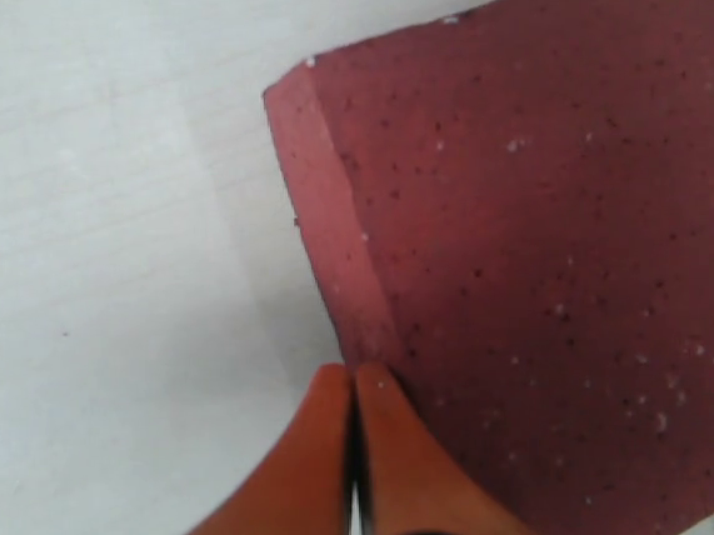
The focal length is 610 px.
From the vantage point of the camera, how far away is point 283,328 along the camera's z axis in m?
0.151

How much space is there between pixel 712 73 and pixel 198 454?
137mm

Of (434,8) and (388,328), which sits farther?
(434,8)

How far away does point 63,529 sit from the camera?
0.463ft

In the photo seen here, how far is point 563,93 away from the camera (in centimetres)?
11.0

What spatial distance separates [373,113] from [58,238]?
77 millimetres

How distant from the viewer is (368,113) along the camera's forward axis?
99mm

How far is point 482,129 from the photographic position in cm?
10.5

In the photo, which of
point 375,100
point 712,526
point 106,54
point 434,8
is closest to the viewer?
point 375,100

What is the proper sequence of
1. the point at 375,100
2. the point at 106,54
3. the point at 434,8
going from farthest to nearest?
the point at 434,8, the point at 106,54, the point at 375,100

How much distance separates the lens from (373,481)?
7.8cm

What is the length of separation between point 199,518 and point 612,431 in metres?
0.096

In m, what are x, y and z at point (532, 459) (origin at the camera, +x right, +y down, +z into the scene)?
(0.033, 0.036, 0.119)

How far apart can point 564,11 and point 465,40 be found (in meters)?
0.021

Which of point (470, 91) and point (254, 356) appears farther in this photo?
point (254, 356)

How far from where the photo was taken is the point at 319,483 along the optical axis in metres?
0.078

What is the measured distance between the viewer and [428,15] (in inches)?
5.95

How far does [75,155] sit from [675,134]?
0.122 m

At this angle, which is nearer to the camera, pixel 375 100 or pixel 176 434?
pixel 375 100

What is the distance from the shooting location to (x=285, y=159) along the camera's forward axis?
0.137 meters

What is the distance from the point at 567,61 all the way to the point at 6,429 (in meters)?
0.136

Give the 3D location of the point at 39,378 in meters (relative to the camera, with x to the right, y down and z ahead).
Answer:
(-0.069, 0.024, 0.135)

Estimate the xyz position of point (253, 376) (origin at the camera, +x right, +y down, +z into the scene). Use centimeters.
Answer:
(-2.5, 2.7, 15.0)
